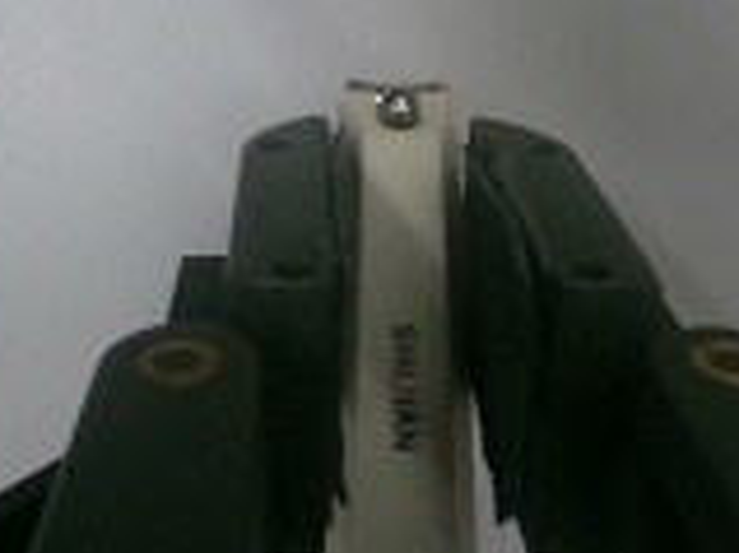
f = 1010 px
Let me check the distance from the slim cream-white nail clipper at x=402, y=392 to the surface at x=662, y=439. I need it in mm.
28 millimeters.
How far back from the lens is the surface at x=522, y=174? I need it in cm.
9.5 centimeters.
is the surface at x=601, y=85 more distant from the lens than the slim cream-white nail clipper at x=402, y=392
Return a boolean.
True
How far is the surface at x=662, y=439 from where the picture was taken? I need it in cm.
7.1 centimeters.
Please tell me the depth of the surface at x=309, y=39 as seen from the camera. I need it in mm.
133 millimeters.
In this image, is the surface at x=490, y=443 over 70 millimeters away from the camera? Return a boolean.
True
